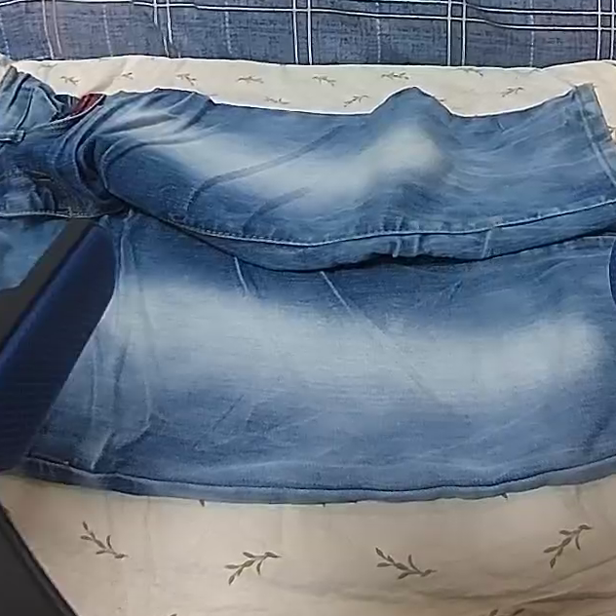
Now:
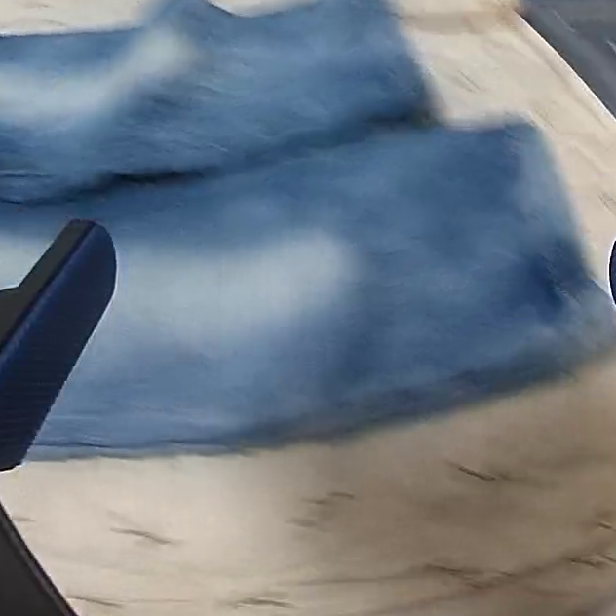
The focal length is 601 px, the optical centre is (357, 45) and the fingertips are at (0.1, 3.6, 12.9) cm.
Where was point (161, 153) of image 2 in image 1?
[418, 238]
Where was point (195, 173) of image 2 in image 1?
[448, 258]
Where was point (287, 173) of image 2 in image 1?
[528, 264]
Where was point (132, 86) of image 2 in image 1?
[381, 173]
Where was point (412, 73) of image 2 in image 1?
out of view
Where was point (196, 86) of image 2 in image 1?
[442, 181]
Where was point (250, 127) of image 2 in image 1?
[494, 221]
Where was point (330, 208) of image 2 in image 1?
[577, 298]
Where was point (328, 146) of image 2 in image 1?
[567, 244]
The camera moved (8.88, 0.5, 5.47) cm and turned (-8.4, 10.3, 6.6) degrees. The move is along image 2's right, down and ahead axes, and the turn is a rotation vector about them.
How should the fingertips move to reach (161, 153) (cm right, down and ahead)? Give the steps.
In image 1: (418, 238)
Lens distortion: too large to triangulate
Depth by eye: about 30.6 cm
Right of the camera: about -10.5 cm
Down from the camera: about 5.8 cm
From the fingertips = (right, down, depth) - fingertips = (-10.5, 5.8, 30.6) - (0.1, 3.6, 12.9) = (-10.6, 2.2, 17.7) cm
Between the fingers? no
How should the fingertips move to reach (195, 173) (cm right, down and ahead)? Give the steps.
In image 1: (448, 258)
Lens distortion: too large to triangulate
Depth by eye: about 30.4 cm
Right of the camera: about -8.6 cm
Down from the camera: about 6.7 cm
From the fingertips = (right, down, depth) - fingertips = (-8.6, 6.7, 30.4) - (0.1, 3.6, 12.9) = (-8.7, 3.1, 17.5) cm
Between the fingers? no
